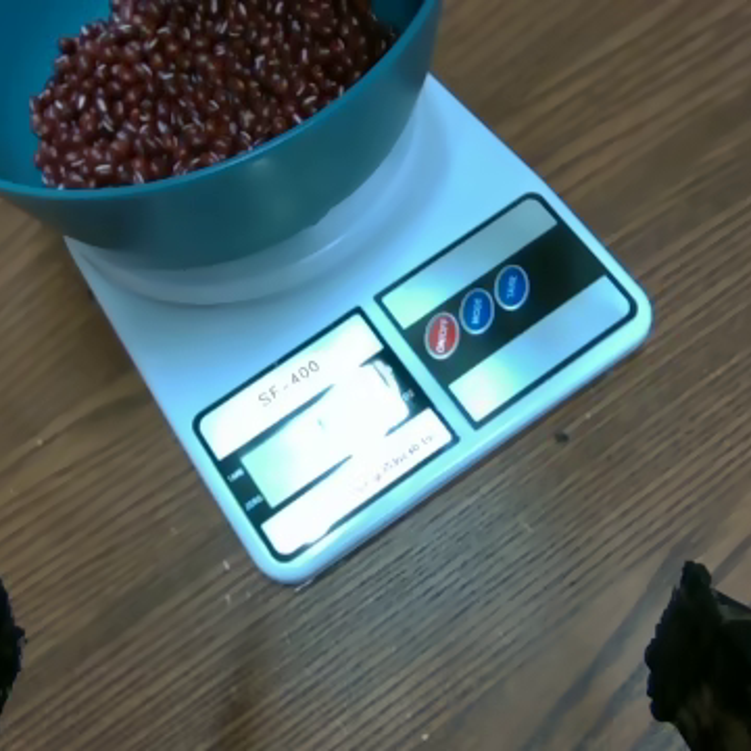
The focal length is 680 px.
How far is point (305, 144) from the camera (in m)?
0.16
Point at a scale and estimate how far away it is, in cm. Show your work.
Position in the image: (353, 355)
Opposite edges: (169, 421), (547, 187)
Span in the image = sqrt((547 - 169)^2 + (421 - 187)^2) = 445 px
Physical span ≈ 15.2 cm
Distance from the camera = focal length * physical span / span in the image = 680 * 15.2 / 445 = 23.2 cm
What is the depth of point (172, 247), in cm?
18.8
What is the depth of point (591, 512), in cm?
21.3
